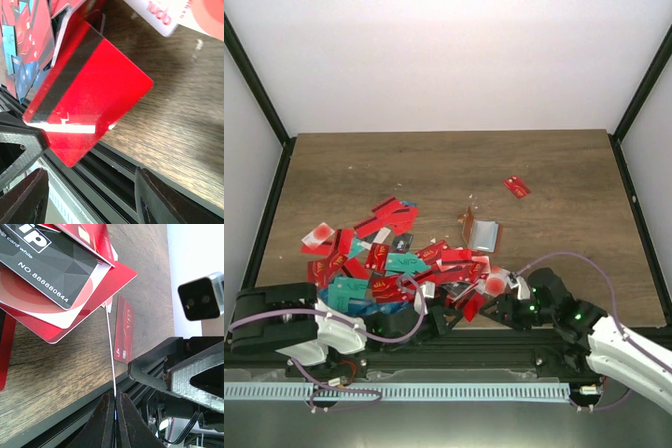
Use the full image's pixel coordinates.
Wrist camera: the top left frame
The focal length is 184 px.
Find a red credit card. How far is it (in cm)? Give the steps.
Location: (94, 101)
Edge pixels: (50, 70), (113, 126)
Span in the image = √((113 - 50)² + (126 - 70)²) = 84 px
Physical span ≈ 5.3 cm
Distance = focal length × physical span / span in the image = 184 × 5.3 / 84 = 11.6 cm
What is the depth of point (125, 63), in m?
0.096
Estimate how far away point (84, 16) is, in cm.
10.6
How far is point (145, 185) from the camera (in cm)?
8.2
